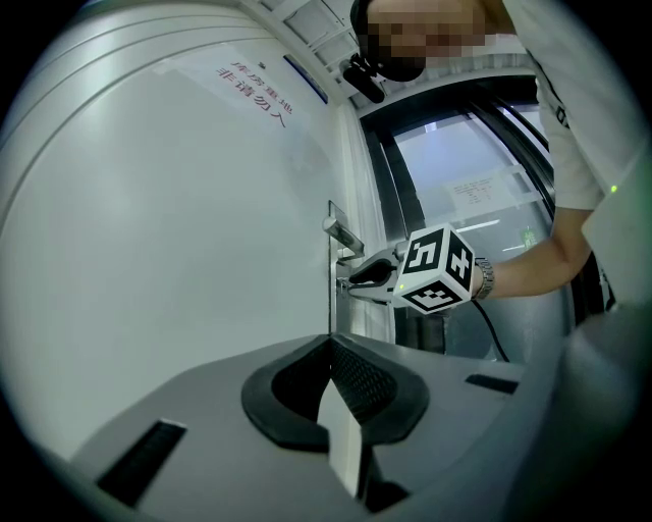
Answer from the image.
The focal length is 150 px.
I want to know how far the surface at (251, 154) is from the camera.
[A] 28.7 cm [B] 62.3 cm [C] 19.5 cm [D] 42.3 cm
C
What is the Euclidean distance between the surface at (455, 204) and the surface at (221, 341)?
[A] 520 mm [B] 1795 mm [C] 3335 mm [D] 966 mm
D
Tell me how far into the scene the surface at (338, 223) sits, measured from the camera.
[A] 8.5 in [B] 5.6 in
A
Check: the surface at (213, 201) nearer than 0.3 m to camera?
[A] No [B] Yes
B
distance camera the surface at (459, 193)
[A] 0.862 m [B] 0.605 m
B
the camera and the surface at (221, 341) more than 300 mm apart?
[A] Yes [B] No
B
